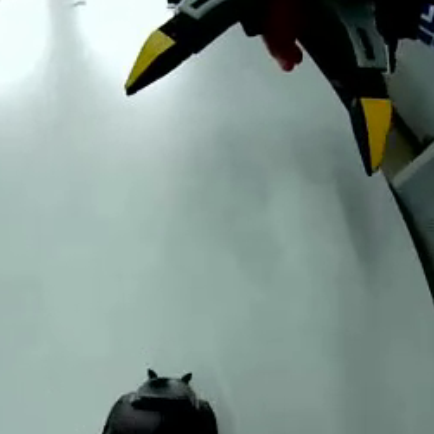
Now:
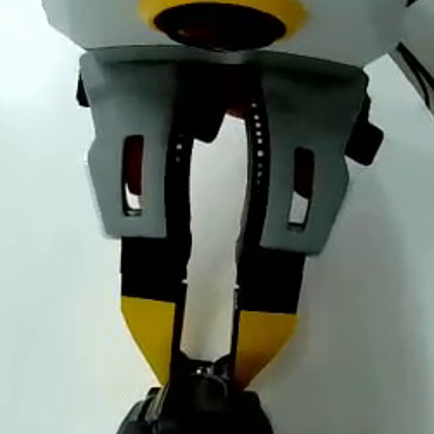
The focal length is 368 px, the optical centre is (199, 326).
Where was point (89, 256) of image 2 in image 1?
[78, 299]
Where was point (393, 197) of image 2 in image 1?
[332, 257]
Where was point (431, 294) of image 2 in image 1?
[357, 338]
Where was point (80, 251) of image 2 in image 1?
[71, 294]
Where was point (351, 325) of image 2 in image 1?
[285, 362]
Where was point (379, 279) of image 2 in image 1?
[311, 325]
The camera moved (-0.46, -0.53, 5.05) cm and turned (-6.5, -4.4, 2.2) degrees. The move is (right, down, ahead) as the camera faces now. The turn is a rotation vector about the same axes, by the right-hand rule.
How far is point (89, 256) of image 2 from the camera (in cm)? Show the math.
Same point in image 1: (78, 299)
Lens distortion: too large to triangulate
Depth by eye ≈ 19.3 cm
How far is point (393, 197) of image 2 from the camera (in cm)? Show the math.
Same point in image 1: (332, 257)
Lens distortion: too large to triangulate
Depth by eye ≈ 20.6 cm
